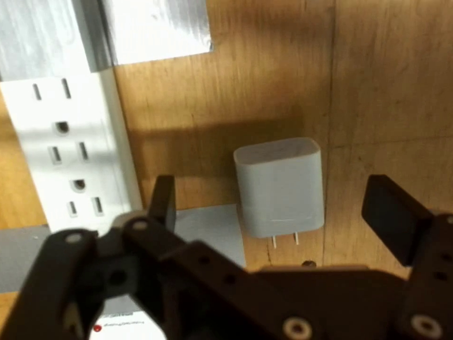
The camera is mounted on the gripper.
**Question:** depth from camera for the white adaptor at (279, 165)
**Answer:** 16.3 cm

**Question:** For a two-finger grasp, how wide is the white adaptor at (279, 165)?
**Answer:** 4.0 cm

